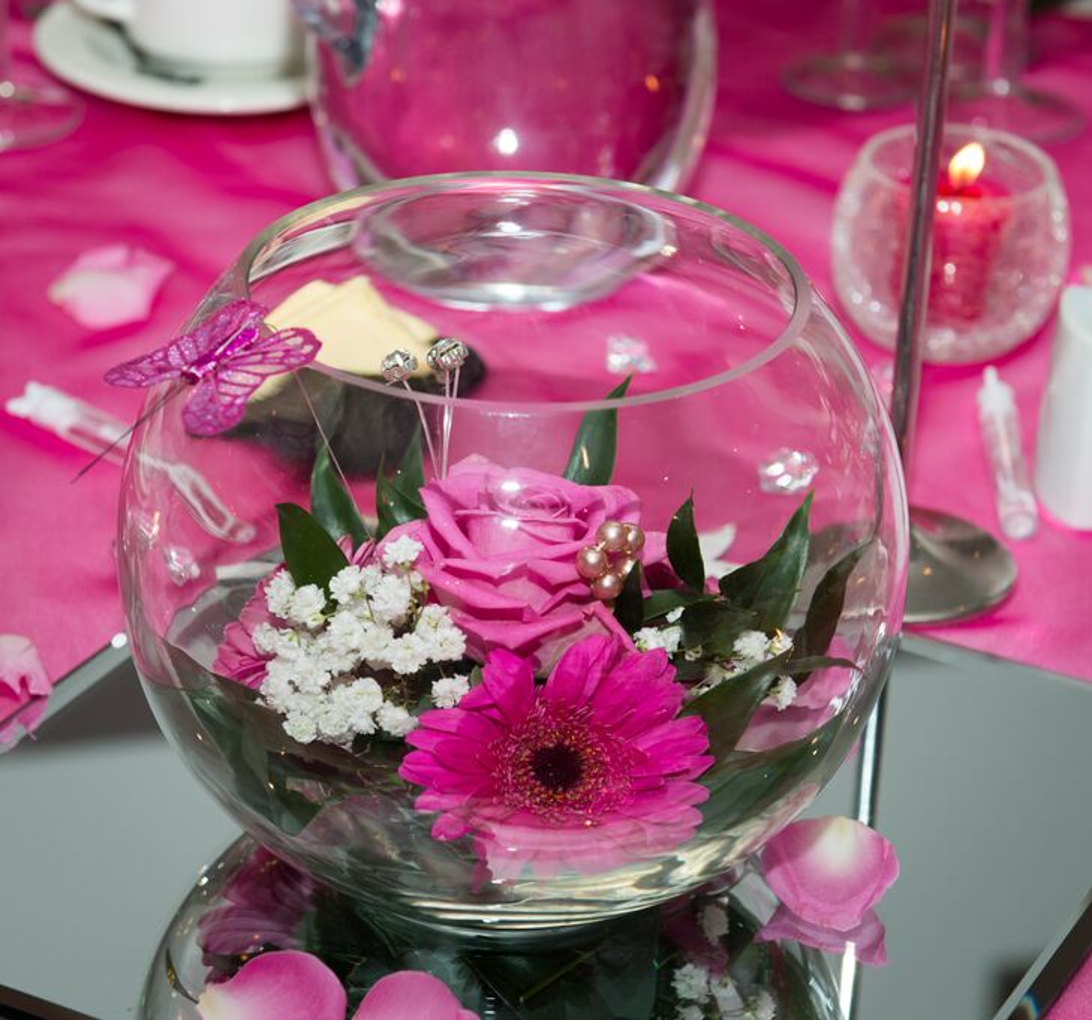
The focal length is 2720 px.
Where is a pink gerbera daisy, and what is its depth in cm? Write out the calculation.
Position in the image: (563, 761)
Edges: (402, 776), (707, 743)
Apparent size = √((707 − 402)² + (776 − 743)²) = 307 px
True size ≈ 7.5 cm
Distance from the camera = focal length × true size ÷ apparent size = 2720 × 7.5 ÷ 307 = 66.4 cm
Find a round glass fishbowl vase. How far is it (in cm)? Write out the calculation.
Position in the image: (514, 545)
Edges: (125, 521), (904, 569)
Apparent size = √((904 − 125)² + (569 − 521)²) = 780 px
True size ≈ 20.0 cm
Distance from the camera = focal length × true size ÷ apparent size = 2720 × 20.0 ÷ 780 = 69.7 cm
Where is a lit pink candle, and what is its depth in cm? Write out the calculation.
Position in the image: (960, 240)
Edges: (947, 324), (977, 143)
Apparent size = √((977 − 947)² + (324 − 143)²) = 183 px
True size ≈ 7.4 cm
Distance from the camera = focal length × true size ÷ apparent size = 2720 × 7.4 ÷ 183 = 110.0 cm
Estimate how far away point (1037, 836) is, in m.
0.804
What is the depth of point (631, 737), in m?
0.663
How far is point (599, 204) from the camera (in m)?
0.764
